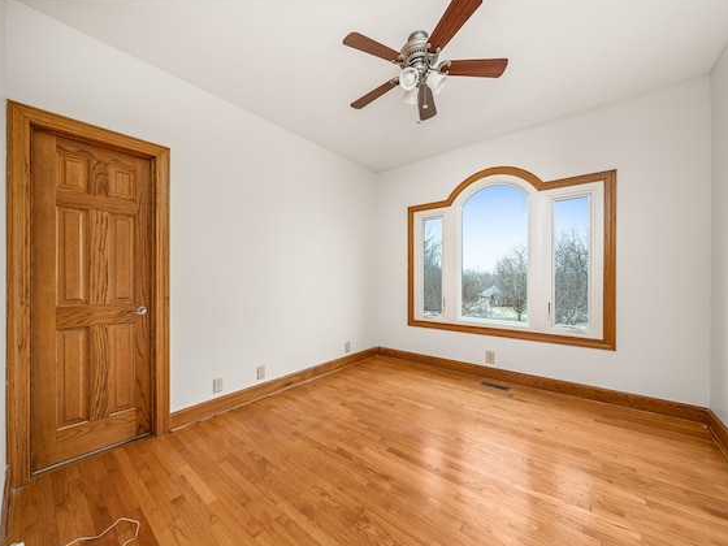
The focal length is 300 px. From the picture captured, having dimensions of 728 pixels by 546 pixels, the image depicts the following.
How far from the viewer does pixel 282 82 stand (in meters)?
2.41

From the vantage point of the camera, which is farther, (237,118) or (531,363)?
(531,363)

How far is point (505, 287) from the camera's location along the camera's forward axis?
11.4 feet

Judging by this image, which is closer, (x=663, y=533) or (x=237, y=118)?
(x=663, y=533)

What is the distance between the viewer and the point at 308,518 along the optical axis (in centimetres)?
148

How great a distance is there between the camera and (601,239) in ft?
9.40

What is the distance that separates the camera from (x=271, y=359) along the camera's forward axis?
302 centimetres

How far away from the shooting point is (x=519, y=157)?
328 centimetres

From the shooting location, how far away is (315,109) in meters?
2.82

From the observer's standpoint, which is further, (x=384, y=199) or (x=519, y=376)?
(x=384, y=199)

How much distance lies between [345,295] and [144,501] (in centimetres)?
276

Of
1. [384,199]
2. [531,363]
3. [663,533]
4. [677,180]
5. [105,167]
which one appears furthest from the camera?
[384,199]

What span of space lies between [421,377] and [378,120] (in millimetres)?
2884

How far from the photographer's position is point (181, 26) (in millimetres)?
1852

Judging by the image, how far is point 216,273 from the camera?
2.57m

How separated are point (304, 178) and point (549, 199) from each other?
265 centimetres

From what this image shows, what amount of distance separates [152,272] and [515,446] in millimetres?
2938

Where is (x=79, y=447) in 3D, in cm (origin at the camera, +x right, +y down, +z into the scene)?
(-186, 114, 190)

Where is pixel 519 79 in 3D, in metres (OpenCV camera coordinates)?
(1.24, -1.55, 2.41)

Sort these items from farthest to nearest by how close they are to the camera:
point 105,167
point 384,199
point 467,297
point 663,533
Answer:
point 384,199 > point 467,297 > point 105,167 > point 663,533

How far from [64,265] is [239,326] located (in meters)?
1.29

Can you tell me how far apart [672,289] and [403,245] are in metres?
2.70

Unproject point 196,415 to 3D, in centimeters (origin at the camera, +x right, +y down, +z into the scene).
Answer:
(-137, 116, 239)
